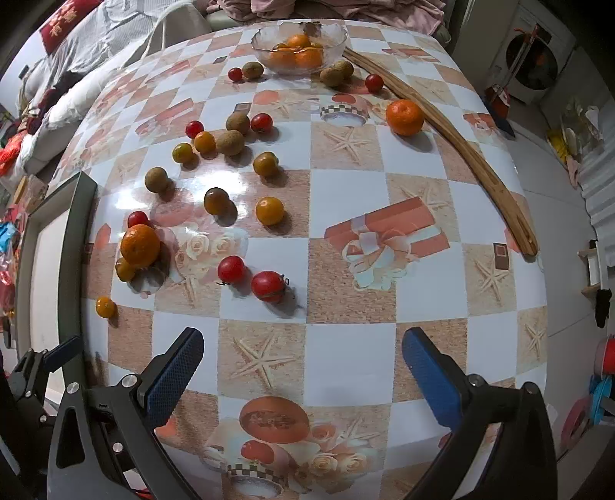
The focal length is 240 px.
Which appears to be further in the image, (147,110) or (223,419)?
(147,110)

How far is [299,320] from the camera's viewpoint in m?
0.166

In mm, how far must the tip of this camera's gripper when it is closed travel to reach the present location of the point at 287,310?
41

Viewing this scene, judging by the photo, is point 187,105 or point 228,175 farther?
point 187,105

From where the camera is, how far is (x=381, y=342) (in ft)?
0.518

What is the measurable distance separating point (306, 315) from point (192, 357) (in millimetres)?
90

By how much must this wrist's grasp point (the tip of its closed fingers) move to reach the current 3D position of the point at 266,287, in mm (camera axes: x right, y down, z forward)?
(-24, -20, 25)

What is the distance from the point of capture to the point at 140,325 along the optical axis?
172mm

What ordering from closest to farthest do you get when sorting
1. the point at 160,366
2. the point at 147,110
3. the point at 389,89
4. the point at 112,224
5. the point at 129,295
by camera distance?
the point at 160,366
the point at 129,295
the point at 112,224
the point at 389,89
the point at 147,110

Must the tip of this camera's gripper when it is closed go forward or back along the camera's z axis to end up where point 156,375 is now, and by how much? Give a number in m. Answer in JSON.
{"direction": "back", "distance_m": 0.061}

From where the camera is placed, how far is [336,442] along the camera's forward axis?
13.9 centimetres

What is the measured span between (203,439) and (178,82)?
46.3cm

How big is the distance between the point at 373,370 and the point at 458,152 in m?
0.232

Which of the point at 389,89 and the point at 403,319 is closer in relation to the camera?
the point at 403,319

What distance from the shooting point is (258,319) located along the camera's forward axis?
0.551 feet

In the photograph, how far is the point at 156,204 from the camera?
0.654ft

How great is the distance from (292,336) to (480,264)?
0.171m

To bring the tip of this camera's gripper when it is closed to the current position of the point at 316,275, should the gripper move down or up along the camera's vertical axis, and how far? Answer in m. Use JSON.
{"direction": "up", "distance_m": 0.027}

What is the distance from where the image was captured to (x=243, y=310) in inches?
6.70

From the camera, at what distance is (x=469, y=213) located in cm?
17.6

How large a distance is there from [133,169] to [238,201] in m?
0.163

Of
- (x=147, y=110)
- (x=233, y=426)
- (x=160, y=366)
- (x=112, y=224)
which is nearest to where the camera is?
(x=160, y=366)

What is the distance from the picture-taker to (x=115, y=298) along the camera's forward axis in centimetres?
17.9

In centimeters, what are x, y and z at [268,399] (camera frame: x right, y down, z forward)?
(-2.4, 10.1, 15.3)

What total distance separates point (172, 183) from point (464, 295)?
288 mm

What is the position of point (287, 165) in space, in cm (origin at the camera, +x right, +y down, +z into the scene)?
(-1.3, -8.6, 19.8)

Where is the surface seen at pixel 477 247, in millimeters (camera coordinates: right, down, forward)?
(156, -14, 168)
